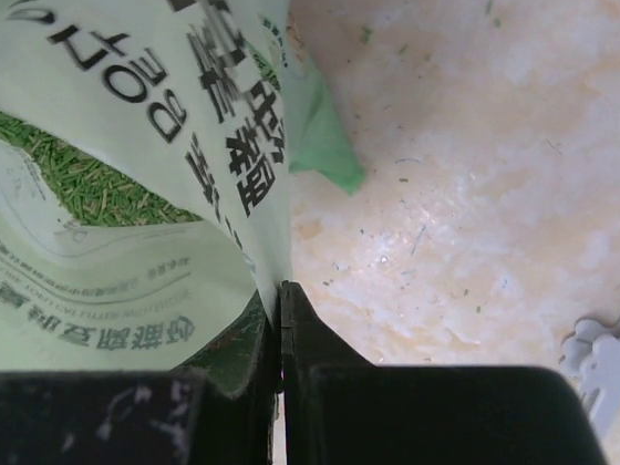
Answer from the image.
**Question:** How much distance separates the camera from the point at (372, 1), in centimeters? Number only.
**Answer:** 26.2

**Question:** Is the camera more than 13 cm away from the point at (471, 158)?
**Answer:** yes

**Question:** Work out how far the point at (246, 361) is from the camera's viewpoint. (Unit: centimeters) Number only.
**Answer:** 8.0

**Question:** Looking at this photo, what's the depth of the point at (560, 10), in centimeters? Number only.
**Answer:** 24.4

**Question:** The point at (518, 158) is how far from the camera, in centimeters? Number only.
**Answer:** 27.4

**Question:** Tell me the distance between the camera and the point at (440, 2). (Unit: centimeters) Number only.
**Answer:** 25.5

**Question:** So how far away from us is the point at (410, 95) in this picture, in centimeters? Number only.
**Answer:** 27.5

